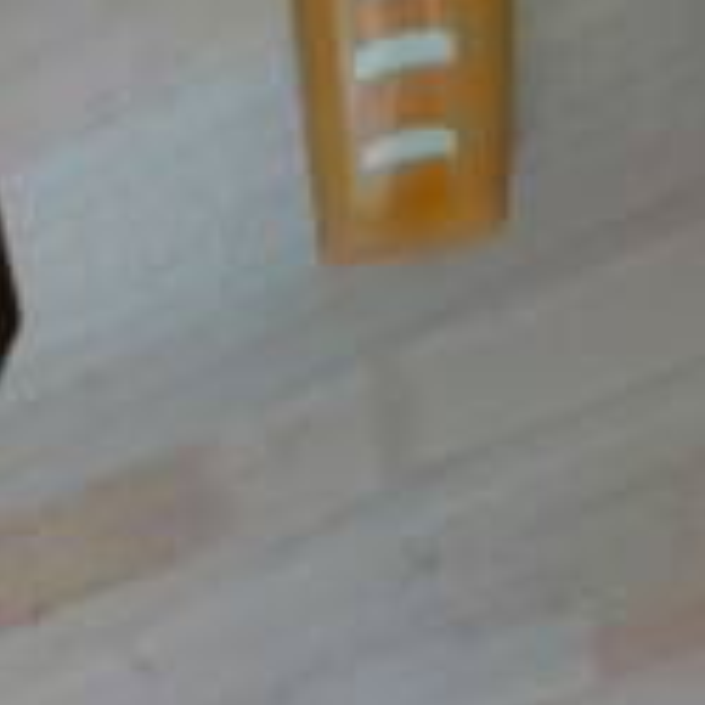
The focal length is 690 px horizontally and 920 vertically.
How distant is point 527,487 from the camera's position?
8.53 inches

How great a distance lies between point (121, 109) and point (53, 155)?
1.9 centimetres

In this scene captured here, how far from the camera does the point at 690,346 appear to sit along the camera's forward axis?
19.8cm

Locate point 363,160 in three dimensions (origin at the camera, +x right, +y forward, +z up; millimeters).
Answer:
(2, 150, 31)

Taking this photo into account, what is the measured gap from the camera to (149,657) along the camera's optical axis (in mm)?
241

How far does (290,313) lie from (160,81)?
54mm

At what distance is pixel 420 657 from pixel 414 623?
0.014 metres

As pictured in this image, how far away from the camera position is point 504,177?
158 mm

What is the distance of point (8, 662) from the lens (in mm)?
239

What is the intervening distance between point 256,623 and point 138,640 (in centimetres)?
4.0

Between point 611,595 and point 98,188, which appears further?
point 611,595

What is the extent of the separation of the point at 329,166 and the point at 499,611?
0.141m

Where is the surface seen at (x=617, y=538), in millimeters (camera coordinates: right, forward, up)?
(86, 227, -45)

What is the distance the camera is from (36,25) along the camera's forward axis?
156 mm

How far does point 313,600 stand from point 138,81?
0.135m

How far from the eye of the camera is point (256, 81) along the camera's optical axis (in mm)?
162

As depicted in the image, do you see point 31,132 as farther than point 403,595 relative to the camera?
No

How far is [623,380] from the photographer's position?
0.660 ft

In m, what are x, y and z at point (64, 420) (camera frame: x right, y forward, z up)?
(-0.081, 0.198, -0.014)

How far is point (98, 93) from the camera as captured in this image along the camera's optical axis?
0.161 m
